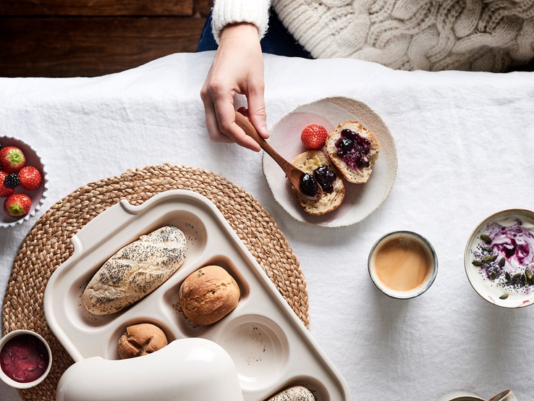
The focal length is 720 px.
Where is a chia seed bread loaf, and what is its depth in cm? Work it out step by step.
Pixel: (135, 271)
Opposite edges: (86, 308), (184, 235)
Size in the image = sqrt((184 - 86)^2 + (308 - 235)^2) = 122 px
Physical size ≈ 15.2 cm
Distance from the camera = focal length * physical size / size in the image = 720 * 15.2 / 122 = 89.7 cm
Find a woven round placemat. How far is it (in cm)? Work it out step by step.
Pixel: (95, 202)
Opposite edges: (4, 304), (260, 206)
Size in the image = sqrt((260 - 4)^2 + (304 - 206)^2) = 274 px
Physical size ≈ 35.6 cm
Distance from the camera = focal length * physical size / size in the image = 720 * 35.6 / 274 = 93.5 cm
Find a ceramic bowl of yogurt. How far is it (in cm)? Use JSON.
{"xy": [514, 258], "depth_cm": 90.5}
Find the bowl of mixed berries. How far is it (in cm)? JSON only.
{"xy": [1, 182], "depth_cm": 91.1}
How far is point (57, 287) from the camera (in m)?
0.895
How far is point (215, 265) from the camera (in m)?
0.925
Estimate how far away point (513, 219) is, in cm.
90.5
